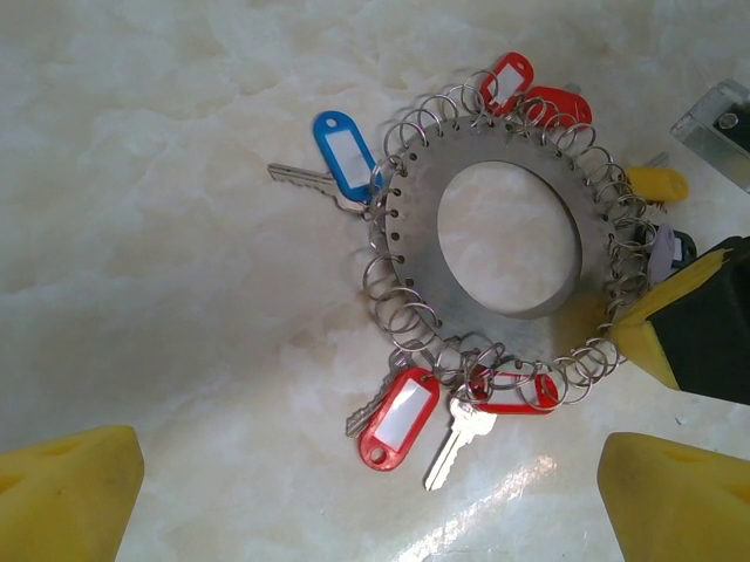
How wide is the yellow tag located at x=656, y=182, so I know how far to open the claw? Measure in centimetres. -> About 2.1 centimetres, judging by the image.
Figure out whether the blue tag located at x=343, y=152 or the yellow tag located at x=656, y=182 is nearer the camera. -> The blue tag.
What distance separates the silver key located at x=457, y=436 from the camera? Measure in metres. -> Close to 0.212 metres.
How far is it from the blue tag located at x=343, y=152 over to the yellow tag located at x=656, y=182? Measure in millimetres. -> 191 millimetres
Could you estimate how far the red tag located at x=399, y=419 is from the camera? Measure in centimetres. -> 20.3 centimetres from the camera.
